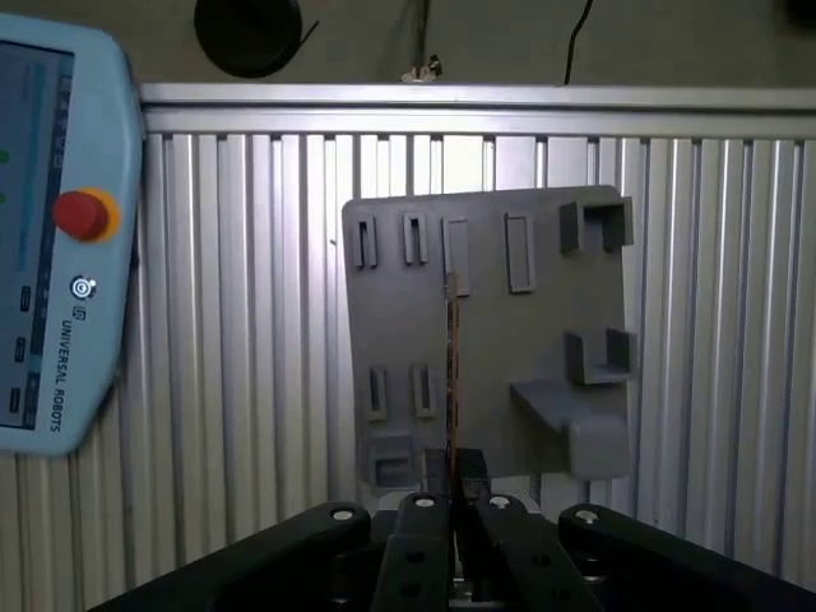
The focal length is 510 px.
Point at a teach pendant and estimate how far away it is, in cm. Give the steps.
Location: (58, 255)
Opposite edges: (72, 26), (72, 449)
Span in the image = 449 − 26 = 423 px
True span ≈ 28.6 cm
Depth = focal length × true span / span in the image = 510 × 28.6 / 423 = 34.5 cm
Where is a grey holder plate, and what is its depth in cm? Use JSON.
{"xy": [536, 320], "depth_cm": 37.6}
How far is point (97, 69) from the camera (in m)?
0.330
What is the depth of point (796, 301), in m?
0.387
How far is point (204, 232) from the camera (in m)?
0.372
